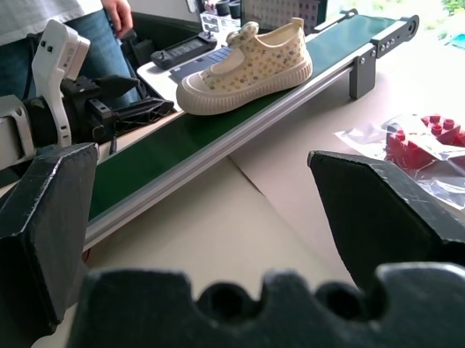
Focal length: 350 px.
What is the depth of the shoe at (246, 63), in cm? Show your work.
True size ≈ 15.5 cm
Edges: (177, 89), (305, 42)
Size in pixels = √((305 − 177)² + (89 − 42)²) = 136 px
Depth = focal length × true size / size in pixels = 350 × 15.5 / 136 = 39.9 cm
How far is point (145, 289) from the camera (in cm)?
4.7
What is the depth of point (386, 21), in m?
0.461
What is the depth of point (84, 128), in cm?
32.3
